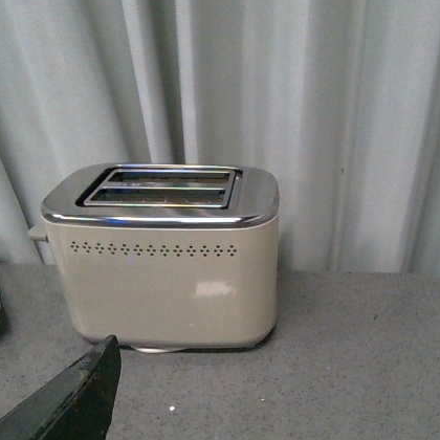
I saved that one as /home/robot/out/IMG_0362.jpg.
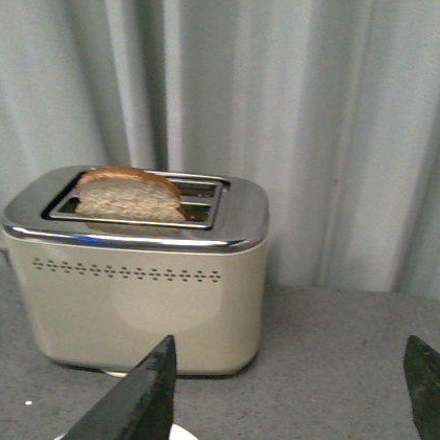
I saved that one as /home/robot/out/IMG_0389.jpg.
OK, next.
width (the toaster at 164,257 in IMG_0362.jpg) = 24 cm
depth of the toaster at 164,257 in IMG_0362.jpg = 42 cm
